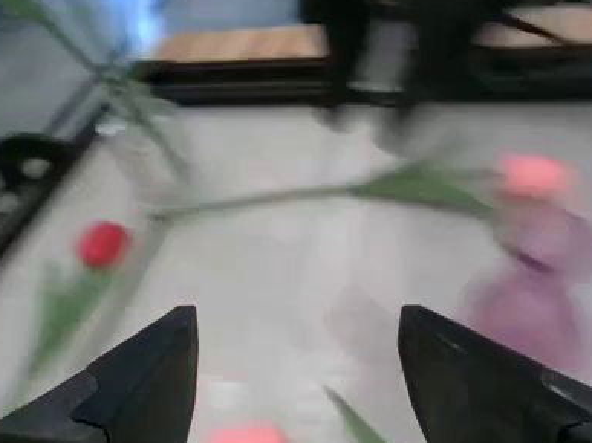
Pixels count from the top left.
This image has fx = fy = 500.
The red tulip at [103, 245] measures 3.8 cm across.
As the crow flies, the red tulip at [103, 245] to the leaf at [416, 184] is 25.8 cm.
